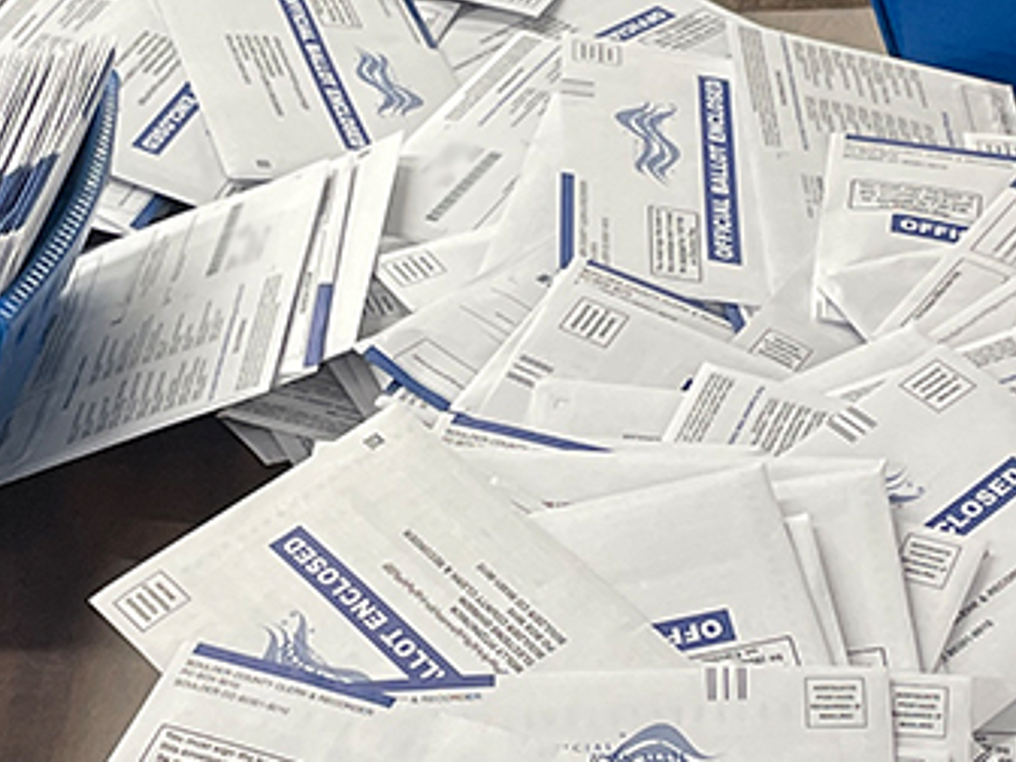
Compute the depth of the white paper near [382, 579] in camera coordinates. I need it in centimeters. 99.2 centimetres.
